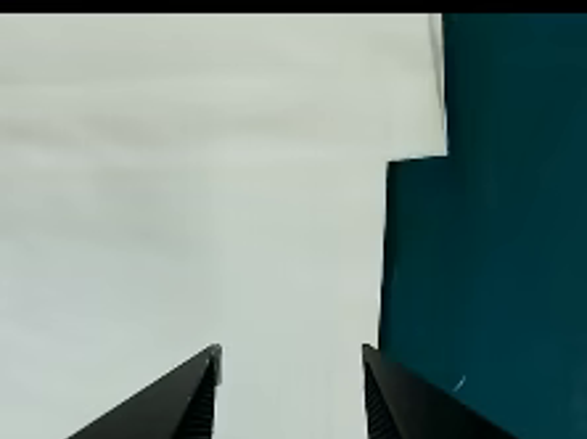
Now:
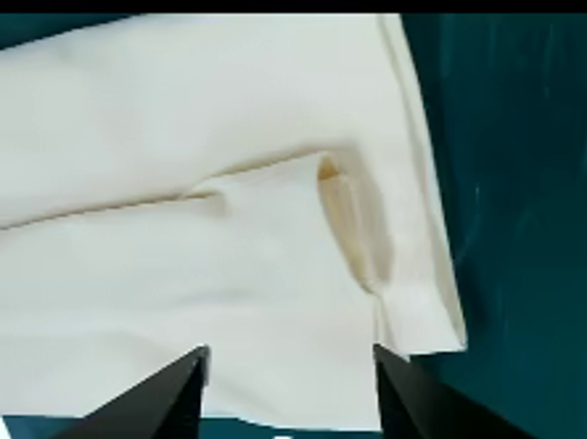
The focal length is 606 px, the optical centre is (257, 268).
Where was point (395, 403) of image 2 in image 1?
on the gripper
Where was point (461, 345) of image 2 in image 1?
moved
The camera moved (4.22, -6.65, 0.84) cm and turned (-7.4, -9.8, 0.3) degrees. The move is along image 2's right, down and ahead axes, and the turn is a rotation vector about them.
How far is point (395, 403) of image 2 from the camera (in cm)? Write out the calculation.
Same point in image 1: it moves with the camera, so can't triangulate
Depth ~ 14.1 cm
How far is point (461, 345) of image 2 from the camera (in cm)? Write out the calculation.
Same point in image 1: it moved, so can't triangulate
Depth ~ 23.4 cm
